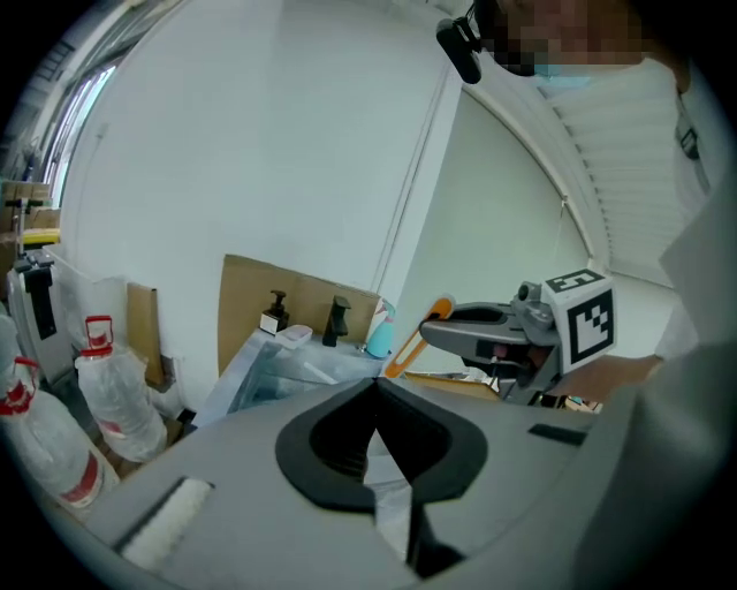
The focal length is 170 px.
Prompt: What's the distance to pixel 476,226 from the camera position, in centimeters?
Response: Around 94cm.

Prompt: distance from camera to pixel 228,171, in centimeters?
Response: It's 45cm away.

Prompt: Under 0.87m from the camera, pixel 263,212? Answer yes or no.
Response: Yes

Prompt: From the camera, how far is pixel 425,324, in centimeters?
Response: Approximately 17cm.

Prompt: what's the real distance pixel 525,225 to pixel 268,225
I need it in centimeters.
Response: Roughly 171cm in a straight line.

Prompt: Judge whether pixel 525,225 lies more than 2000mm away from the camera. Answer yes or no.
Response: No

